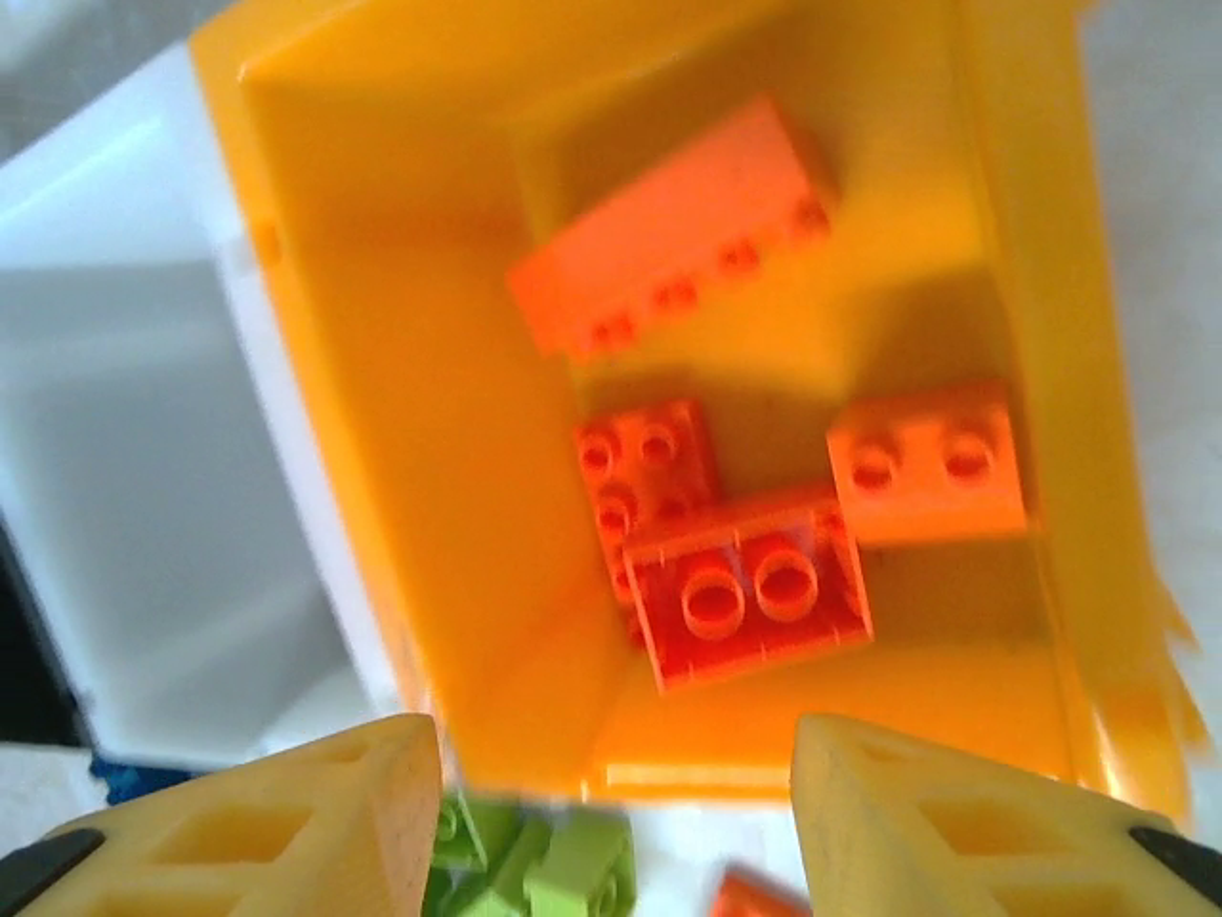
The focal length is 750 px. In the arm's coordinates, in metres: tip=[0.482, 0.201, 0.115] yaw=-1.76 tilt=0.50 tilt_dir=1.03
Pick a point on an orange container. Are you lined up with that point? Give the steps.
Orange container: pixel (384, 440)
Where the gripper would land: (777, 544)
Gap right in the picture ≈ -0.061 m
Gap up in the picture ≈ 0.027 m
Picture right, in the arm's axes = (cos(yaw), sin(yaw)) = (cos(-1.76), sin(-1.76)) = (-0.188, -0.982)
Picture up, in the arm's axes = (-sin(yaw), cos(yaw)) = (0.982, -0.188)
Move = gap right * picture right + gap up * picture up = -0.061 * (-0.188, -0.982) + 0.027 * (0.982, -0.188) = (0.038, 0.055) m
Target = tip + move = (0.482, 0.201) + (0.038, 0.055) = (0.520, 0.256) m
Length of the move = sqrt(0.038^2 + 0.055^2) = 0.067 m
Lined up (within 0.02 m)? 0.067 >= 0.02, so no
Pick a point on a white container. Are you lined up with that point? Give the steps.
White container: pixel (134, 440)
Where the gripper would land: (777, 544)
Gap right in the picture ≈ -0.176 m
Gap up in the picture ≈ 0.009 m
Picture right, in the arm's axes = (cos(yaw), sin(yaw)) = (cos(-1.76), sin(-1.76)) = (-0.188, -0.982)
Picture up, in the arm's axes = (-sin(yaw), cos(yaw)) = (0.982, -0.188)
Move = gap right * picture right + gap up * picture up = -0.176 * (-0.188, -0.982) + 0.009 * (0.982, -0.188) = (0.042, 0.171) m
Target = tip + move = (0.482, 0.201) + (0.042, 0.171) = (0.524, 0.372) m
Length of the move = sqrt(0.042^2 + 0.171^2) = 0.176 m
Lined up (within 0.02 m)? 0.176 >= 0.02, so no
